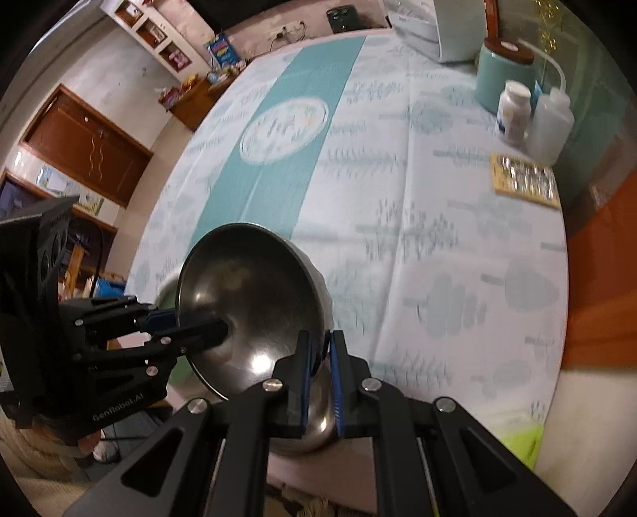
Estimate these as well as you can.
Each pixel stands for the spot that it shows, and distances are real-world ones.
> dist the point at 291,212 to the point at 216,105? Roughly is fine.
Around 61 cm.
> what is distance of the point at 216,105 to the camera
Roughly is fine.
It's 61 cm away.
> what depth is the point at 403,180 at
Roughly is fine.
I'd estimate 30 cm.
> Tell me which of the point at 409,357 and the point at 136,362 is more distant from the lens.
The point at 409,357 lies farther out.
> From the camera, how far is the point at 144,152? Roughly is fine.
The camera is 248 cm from the point at 144,152.
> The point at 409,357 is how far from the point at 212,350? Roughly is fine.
Best guess: 20 cm.
